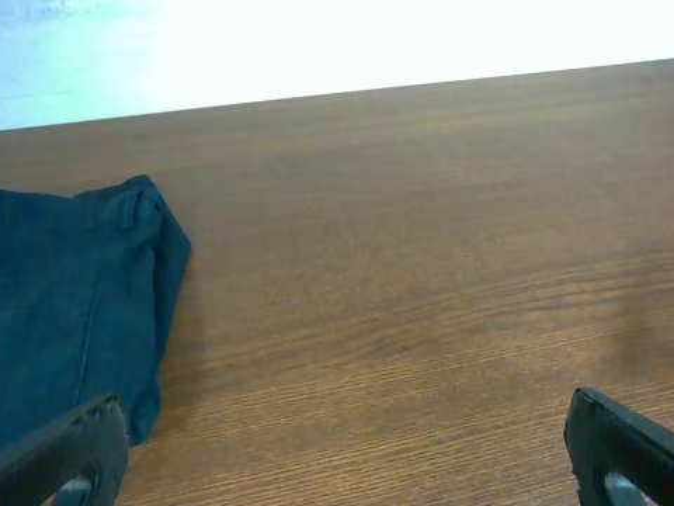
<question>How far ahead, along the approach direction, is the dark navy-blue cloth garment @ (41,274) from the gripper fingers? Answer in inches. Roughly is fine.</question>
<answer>7</answer>
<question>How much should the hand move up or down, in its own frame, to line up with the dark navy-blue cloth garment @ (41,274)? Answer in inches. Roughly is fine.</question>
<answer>down by 3</answer>
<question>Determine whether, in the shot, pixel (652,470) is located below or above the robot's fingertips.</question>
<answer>below</answer>
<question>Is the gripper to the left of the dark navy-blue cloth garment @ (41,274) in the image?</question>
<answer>no</answer>
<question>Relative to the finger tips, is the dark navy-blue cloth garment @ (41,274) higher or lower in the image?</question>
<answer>higher</answer>
